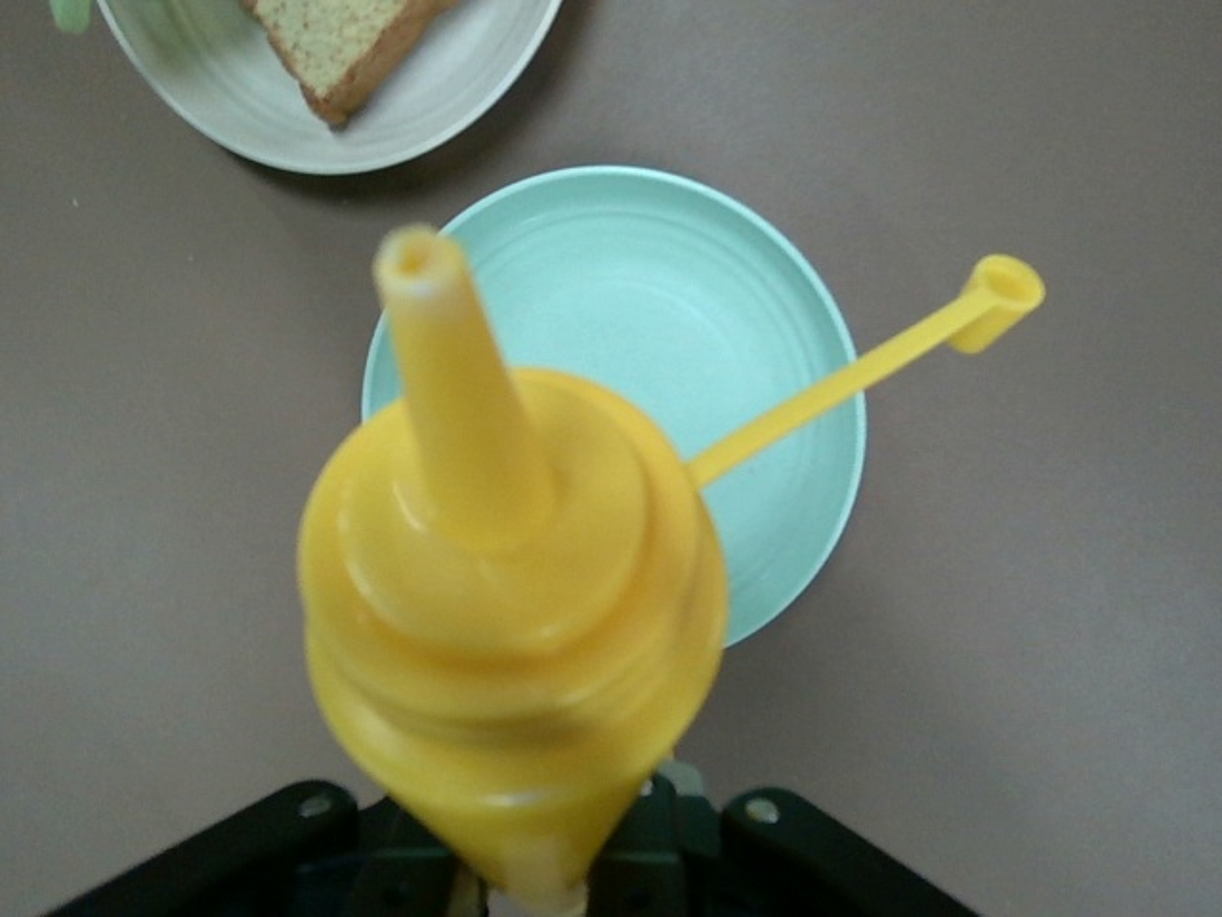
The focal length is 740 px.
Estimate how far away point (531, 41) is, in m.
0.26
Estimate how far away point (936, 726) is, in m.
0.32
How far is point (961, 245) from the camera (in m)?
0.28
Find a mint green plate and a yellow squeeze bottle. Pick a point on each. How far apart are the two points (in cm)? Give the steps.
Mint green plate: pixel (638, 281), depth ≈ 29.5 cm
Yellow squeeze bottle: pixel (510, 568), depth ≈ 7.3 cm
Difference across the image ≈ 8.4 cm
Depth difference = 29.5 − 7.3 = 22.2 cm
Total distance = √(difference across the image² + depth difference²) = √(8.4² + 22.2²) = 23.7 cm
